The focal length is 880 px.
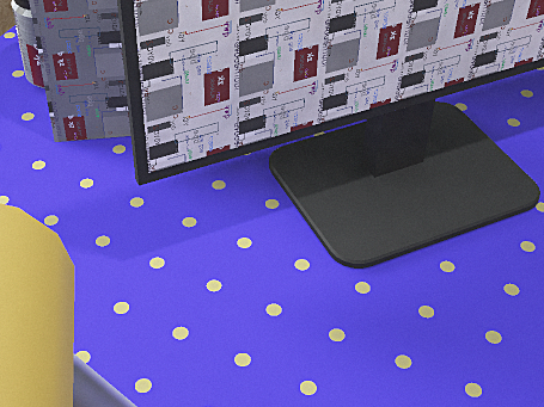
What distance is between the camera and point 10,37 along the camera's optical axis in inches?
39.89

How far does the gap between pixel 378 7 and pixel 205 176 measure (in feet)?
0.831

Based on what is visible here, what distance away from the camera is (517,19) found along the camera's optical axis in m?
0.770

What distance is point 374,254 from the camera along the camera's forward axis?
0.769m

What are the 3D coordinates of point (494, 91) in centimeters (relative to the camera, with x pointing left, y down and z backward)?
(-24.1, -12.2, -96.2)

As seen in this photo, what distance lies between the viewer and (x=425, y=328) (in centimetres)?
72.5

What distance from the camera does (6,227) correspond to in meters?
0.304

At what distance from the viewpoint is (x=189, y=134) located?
68.6cm

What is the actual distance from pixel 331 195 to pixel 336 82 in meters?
0.135

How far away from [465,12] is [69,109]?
383 millimetres

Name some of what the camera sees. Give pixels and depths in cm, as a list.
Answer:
- monitor (371, 29): 70.0 cm

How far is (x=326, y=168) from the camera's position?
84.8 cm

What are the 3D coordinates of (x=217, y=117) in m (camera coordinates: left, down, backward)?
(0.043, -0.067, -0.687)

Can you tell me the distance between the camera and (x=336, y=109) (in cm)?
74.2
